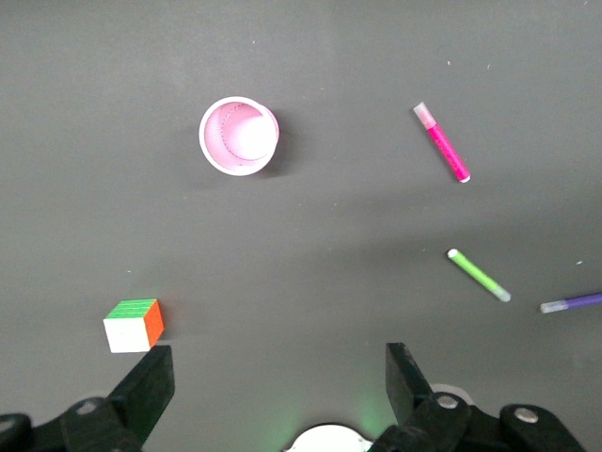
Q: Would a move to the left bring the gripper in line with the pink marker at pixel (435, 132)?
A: no
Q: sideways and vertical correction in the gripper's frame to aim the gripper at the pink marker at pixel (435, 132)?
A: right 0.194 m / up 0.168 m
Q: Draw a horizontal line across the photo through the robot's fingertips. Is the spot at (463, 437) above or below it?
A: below
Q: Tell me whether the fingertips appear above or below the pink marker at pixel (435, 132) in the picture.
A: below
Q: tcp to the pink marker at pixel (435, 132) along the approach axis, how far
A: 0.360 m
